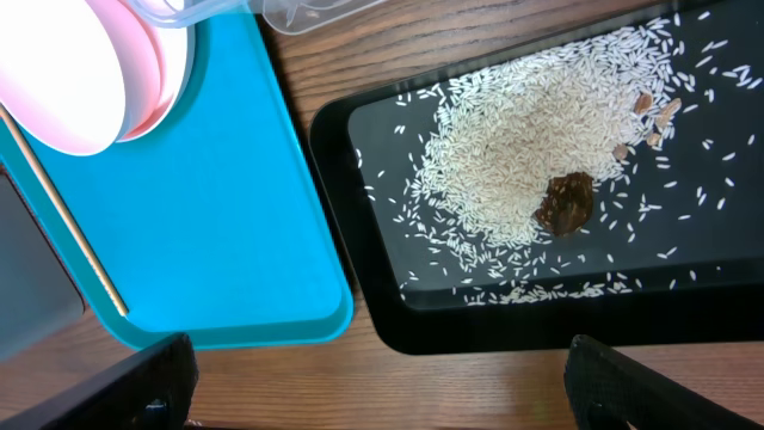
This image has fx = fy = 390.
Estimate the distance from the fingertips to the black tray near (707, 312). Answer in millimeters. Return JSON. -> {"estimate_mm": 251}
